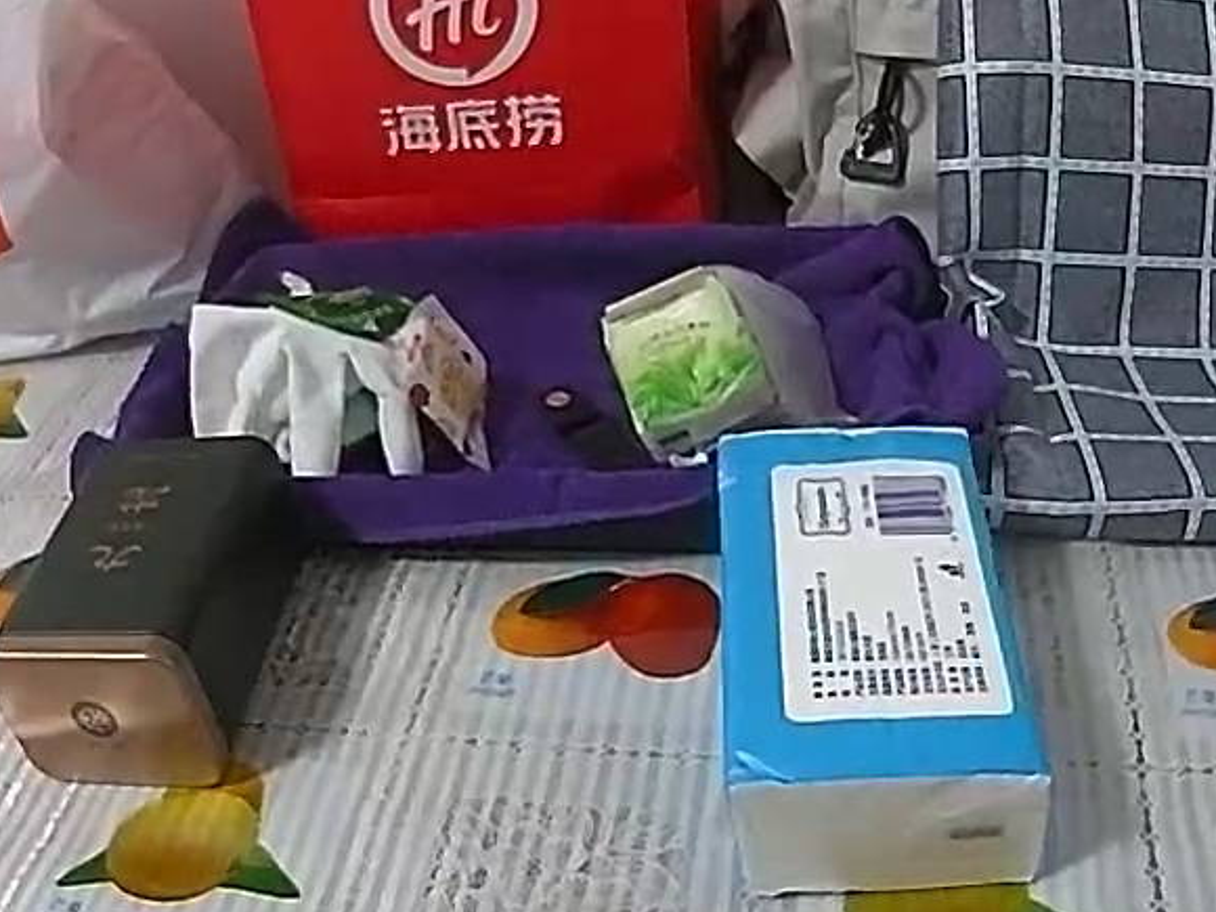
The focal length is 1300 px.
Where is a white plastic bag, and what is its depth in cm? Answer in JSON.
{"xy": [26, 187], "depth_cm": 54.5}
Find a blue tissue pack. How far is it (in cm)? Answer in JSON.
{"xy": [877, 709], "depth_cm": 35.7}
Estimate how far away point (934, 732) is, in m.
0.351
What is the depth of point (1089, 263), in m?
0.563
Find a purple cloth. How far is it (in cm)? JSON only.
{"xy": [527, 292], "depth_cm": 63.9}
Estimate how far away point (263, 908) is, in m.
0.375
